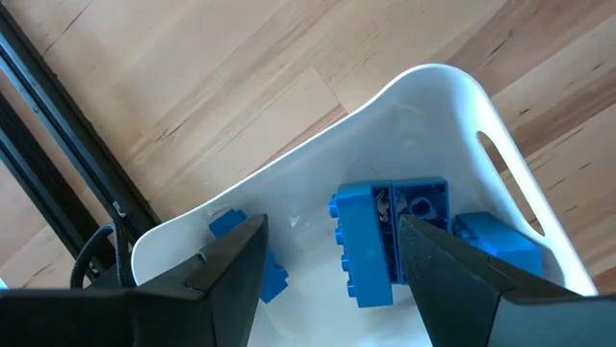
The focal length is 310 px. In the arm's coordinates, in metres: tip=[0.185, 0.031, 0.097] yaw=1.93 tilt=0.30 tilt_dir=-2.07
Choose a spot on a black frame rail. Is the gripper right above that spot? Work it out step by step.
Black frame rail: pixel (33, 78)
Where the gripper would land: (350, 200)
Offset right in the image ≈ -0.251 m
Offset up in the image ≈ 0.078 m
Image right, in the arm's axes = (cos(yaw), sin(yaw)) = (cos(1.93), sin(1.93)) = (-0.352, 0.936)
Image up, in the arm's axes = (-sin(yaw), cos(yaw)) = (-0.936, -0.352)
Move = offset right × image right + offset up × image up = -0.251 × (-0.352, 0.936) + 0.078 × (-0.936, -0.352) = (0.015, -0.262) m
New position = tip + move = (0.185, 0.031) + (0.015, -0.262) = (0.200, -0.231) m
Length of the move = √(0.015² + (-0.262)²) = 0.262 m
Lined up (within 0.02 m)? 0.262 ≥ 0.02, so no
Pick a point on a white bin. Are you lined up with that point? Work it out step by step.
White bin: pixel (405, 139)
Where the gripper would land: (350, 200)
Offset right in the image ≈ 0.031 m
Offset up in the image ≈ 0.031 m
Image right, in the arm's axes = (cos(yaw), sin(yaw)) = (cos(1.93), sin(1.93)) = (-0.352, 0.936)
Image up, in the arm's axes = (-sin(yaw), cos(yaw)) = (-0.936, -0.352)
Move = offset right × image right + offset up × image up = 0.031 × (-0.352, 0.936) + 0.031 × (-0.936, -0.352) = (-0.040, 0.018) m
New position = tip + move = (0.185, 0.031) + (-0.040, 0.018) = (0.145, 0.049) m
Length of the move = √((-0.040)² + 0.018²) = 0.044 m
Lined up (within 0.02 m)? 0.044 ≥ 0.02, so no
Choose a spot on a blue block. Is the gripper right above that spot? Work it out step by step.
Blue block: pixel (479, 229)
Where the gripper would land: (350, 200)
Offset right in the image ≈ 0.068 m
Offset up in the image ≈ -0.017 m
Image right, in the arm's axes = (cos(yaw), sin(yaw)) = (cos(1.93), sin(1.93)) = (-0.352, 0.936)
Image up, in the arm's axes = (-sin(yaw), cos(yaw)) = (-0.936, -0.352)
Move = offset right × image right + offset up × image up = 0.068 × (-0.352, 0.936) + (-0.017) × (-0.936, -0.352) = (-0.008, 0.070) m
New position = tip + move = (0.185, 0.031) + (-0.008, 0.070) = (0.177, 0.101) m
Length of the move = √((-0.008)² + 0.070²) = 0.070 m
Lined up (within 0.02 m)? 0.070 ≥ 0.02, so no
